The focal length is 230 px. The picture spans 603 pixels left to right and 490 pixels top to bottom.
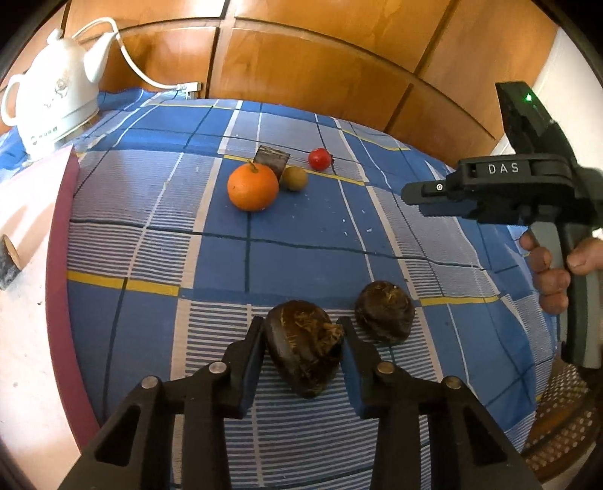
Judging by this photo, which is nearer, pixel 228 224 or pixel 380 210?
pixel 228 224

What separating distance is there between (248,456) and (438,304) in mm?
189

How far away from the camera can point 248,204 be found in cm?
16.3

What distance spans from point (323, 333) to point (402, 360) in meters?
0.08

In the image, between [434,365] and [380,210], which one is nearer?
[434,365]

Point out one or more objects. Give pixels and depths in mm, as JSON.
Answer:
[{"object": "checked cloth", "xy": [211, 260], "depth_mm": 142}, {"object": "dark brown fruit", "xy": [303, 353], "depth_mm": 95}]

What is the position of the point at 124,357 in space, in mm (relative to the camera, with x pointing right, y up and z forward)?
(-92, -50, 88)

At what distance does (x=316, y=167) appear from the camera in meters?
0.24

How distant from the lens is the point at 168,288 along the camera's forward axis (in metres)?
0.12

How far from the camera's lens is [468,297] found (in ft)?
0.66

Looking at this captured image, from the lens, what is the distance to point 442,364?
144mm

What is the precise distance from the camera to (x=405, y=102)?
1.237 feet

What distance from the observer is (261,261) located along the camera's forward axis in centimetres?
15.4

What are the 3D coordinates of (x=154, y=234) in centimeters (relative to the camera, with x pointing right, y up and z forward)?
(-10.1, 2.0, 13.8)

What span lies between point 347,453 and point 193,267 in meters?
0.14

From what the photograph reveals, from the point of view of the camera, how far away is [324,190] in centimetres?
22.7

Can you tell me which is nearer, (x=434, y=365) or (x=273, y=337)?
(x=273, y=337)

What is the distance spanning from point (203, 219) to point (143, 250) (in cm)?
5.1
